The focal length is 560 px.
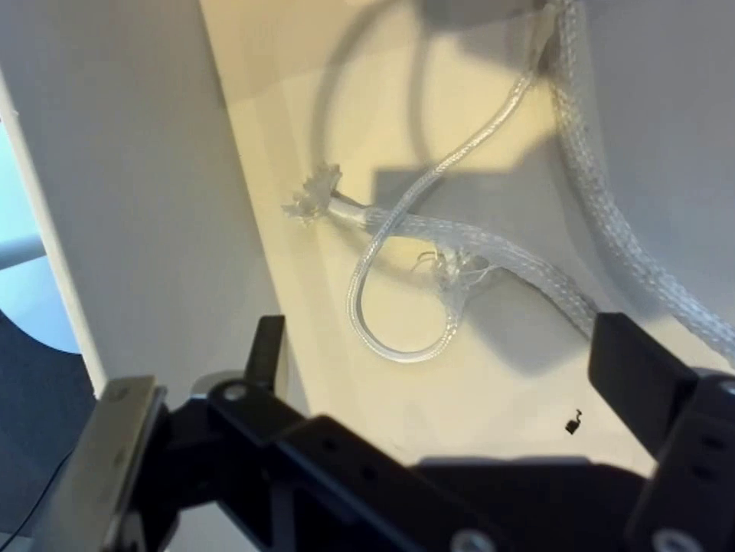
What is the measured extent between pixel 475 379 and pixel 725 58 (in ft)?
0.67

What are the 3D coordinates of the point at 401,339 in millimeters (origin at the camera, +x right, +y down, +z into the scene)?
(21, 39, 346)

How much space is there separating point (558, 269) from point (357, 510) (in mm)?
257

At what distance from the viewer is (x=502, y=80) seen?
0.29 meters

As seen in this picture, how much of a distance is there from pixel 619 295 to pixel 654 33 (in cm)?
12.9

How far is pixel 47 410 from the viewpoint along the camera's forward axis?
4.671 feet

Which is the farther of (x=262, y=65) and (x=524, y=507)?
(x=262, y=65)

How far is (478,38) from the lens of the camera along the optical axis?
29.0 cm

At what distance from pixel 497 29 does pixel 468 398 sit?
0.21 metres

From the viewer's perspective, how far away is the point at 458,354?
338 mm

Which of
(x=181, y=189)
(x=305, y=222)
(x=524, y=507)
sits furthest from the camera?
(x=305, y=222)

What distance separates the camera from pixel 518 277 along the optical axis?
31.1 cm

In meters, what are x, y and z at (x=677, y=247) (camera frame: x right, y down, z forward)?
(0.157, -0.015, 0.294)

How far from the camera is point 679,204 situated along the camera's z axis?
0.943 ft

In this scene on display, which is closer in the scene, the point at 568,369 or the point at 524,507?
the point at 524,507

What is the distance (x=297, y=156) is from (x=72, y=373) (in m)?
1.28

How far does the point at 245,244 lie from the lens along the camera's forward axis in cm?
33.8

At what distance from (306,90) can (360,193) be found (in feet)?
0.22

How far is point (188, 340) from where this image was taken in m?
0.27

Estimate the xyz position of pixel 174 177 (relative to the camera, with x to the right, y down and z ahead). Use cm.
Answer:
(-9.7, -4.9, 27.7)

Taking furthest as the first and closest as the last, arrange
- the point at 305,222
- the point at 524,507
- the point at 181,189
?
1. the point at 305,222
2. the point at 181,189
3. the point at 524,507

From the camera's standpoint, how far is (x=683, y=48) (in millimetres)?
270

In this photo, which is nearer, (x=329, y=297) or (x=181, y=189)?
(x=181, y=189)
